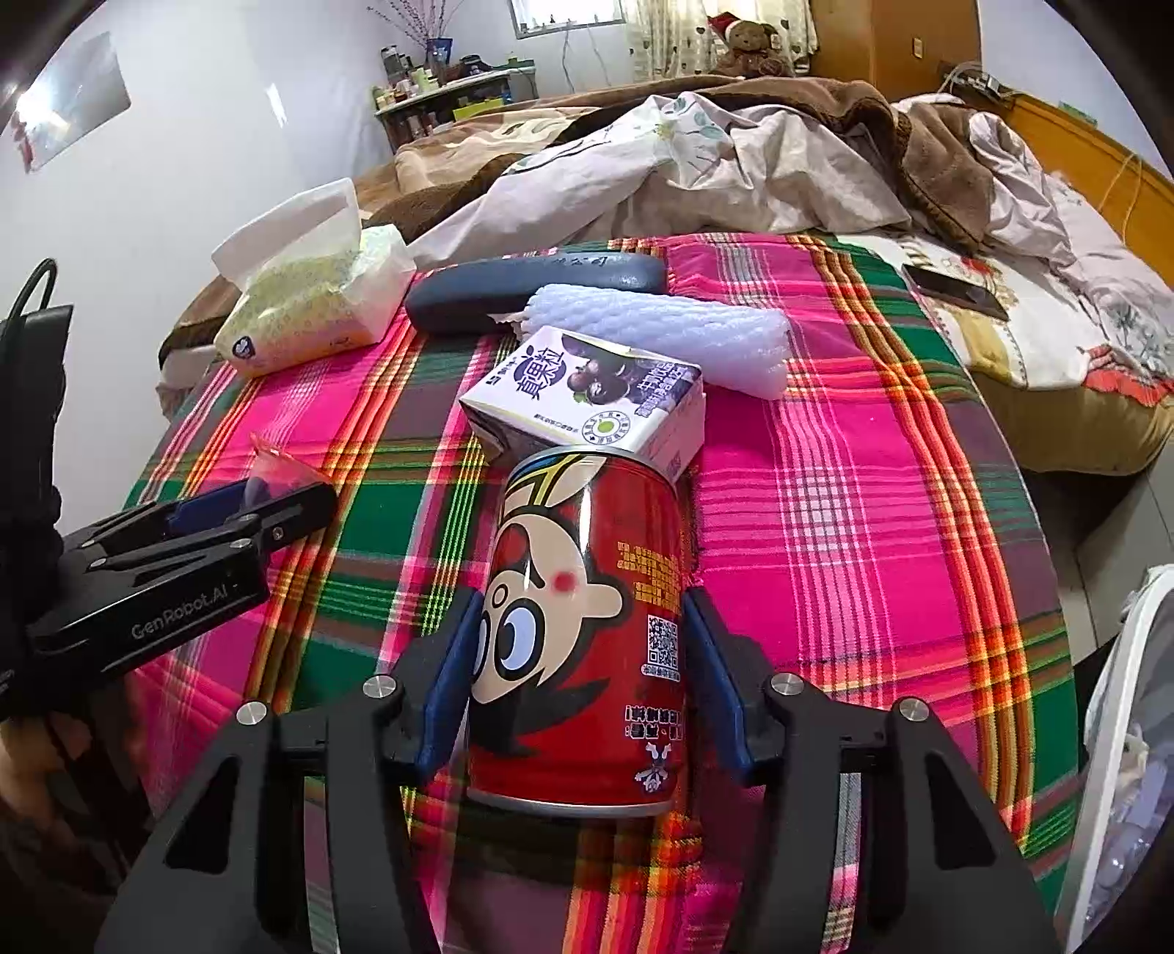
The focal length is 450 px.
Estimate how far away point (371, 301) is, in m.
0.243
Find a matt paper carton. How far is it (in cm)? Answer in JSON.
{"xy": [587, 396], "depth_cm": 14.0}
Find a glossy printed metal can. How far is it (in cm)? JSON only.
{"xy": [579, 630], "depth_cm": 8.8}
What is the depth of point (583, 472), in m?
0.108
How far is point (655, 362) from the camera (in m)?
0.143
